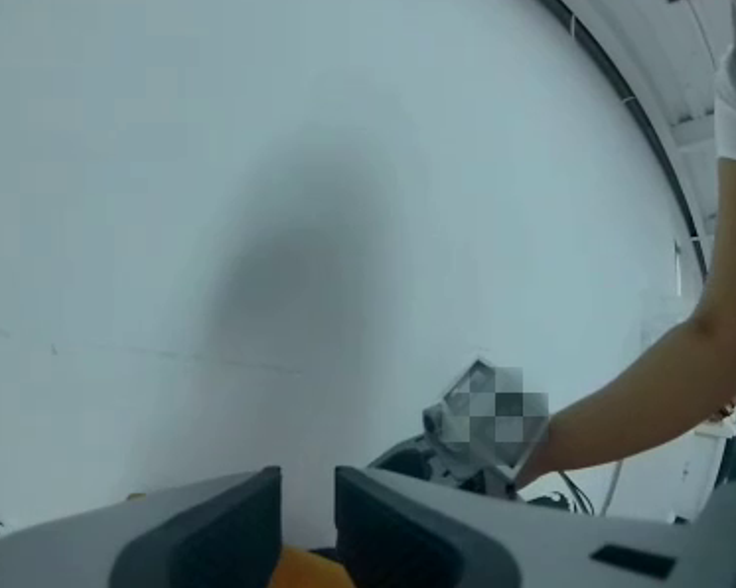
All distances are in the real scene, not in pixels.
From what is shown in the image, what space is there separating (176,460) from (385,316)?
1.199 ft

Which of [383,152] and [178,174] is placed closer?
[178,174]

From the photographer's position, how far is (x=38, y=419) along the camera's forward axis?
0.209m

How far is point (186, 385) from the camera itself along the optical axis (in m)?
0.316

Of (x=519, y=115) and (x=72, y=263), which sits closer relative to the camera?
(x=72, y=263)

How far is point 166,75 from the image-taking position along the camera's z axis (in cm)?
32.1

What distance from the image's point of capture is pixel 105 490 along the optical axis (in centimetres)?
24.2

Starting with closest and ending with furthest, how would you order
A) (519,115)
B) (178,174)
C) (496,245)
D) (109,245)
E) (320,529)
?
(109,245) < (178,174) < (320,529) < (496,245) < (519,115)

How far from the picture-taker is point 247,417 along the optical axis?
1.151 ft

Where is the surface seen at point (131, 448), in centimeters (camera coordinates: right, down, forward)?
(-29.3, 19.7, 27.0)

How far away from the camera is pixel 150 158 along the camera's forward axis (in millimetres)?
310

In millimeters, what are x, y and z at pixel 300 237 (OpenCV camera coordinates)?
(-92, -80, 408)

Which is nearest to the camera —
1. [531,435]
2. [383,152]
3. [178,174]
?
[531,435]

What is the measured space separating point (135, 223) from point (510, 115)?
2.786ft

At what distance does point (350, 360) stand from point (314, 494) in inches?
8.43

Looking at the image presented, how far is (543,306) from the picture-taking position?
0.676 meters

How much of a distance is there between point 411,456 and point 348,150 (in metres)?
0.440

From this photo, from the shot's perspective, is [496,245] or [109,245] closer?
[109,245]

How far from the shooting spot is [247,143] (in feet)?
1.248

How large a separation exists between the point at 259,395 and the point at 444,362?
0.317m

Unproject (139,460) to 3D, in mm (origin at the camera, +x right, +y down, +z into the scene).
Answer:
(-285, 214, 273)

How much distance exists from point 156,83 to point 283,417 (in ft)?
1.693

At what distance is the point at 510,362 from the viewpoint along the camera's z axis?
1.975ft
